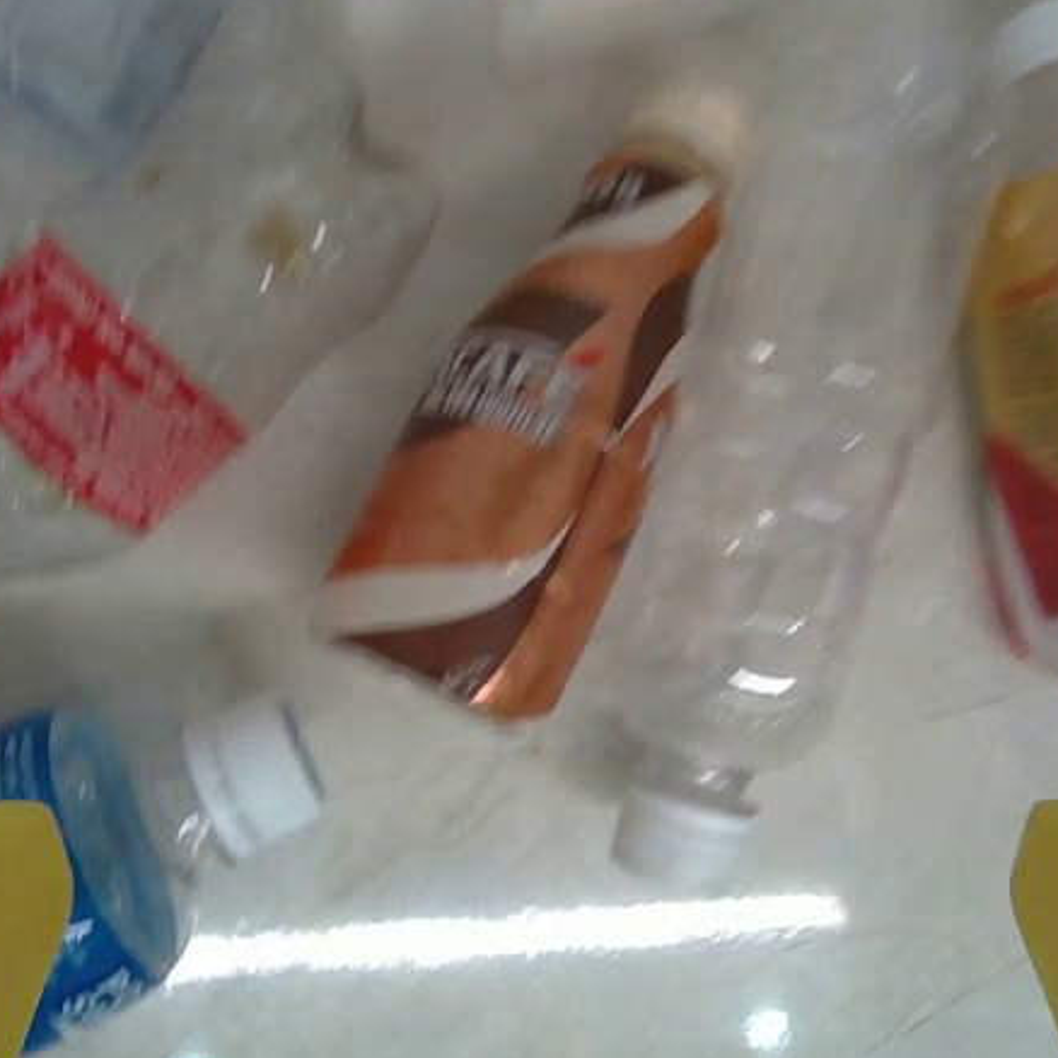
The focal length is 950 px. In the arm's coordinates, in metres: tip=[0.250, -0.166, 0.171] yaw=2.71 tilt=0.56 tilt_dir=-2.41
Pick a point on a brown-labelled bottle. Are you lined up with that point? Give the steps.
Brown-labelled bottle: pixel (522, 515)
Where the gripper would land: (417, 699)
Error right in the image ~ 0.021 m
Error up in the image ~ 0.036 m
Image right, in the arm's axes = (cos(yaw), sin(yaw)) = (cos(2.71), sin(2.71)) = (-0.908, 0.418)
Image up, in the arm's axes = (-sin(yaw), cos(yaw)) = (-0.418, -0.908)
Move = error right * image right + error up * image up = 0.021 * (-0.908, 0.418) + 0.036 * (-0.418, -0.908) = (-0.034, -0.024) m
Target = tip + move = (0.250, -0.166) + (-0.034, -0.024) = (0.216, -0.190) m
Distance to move = sqrt((-0.034)**2 + (-0.024)**2) = 0.042 m
Lined up (within 0.02 m)? 0.042 >= 0.02, so no
